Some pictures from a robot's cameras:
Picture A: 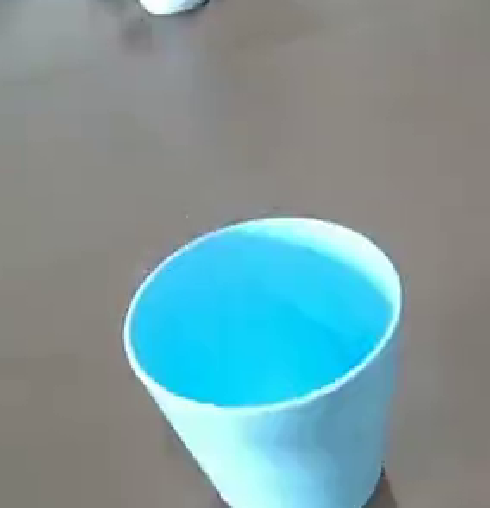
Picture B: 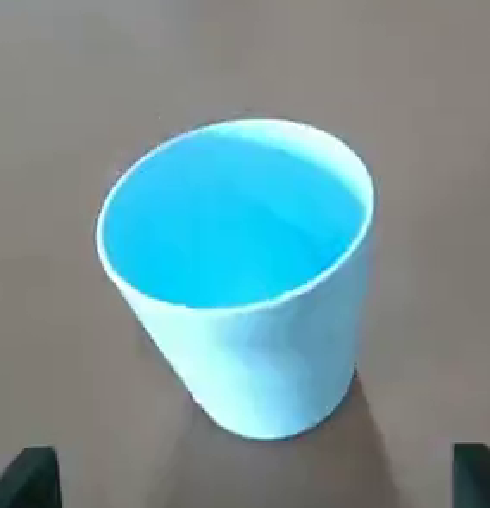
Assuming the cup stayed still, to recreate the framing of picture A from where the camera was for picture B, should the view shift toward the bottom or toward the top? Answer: toward the top
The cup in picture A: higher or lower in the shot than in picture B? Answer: lower
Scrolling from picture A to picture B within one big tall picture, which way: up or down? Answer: down
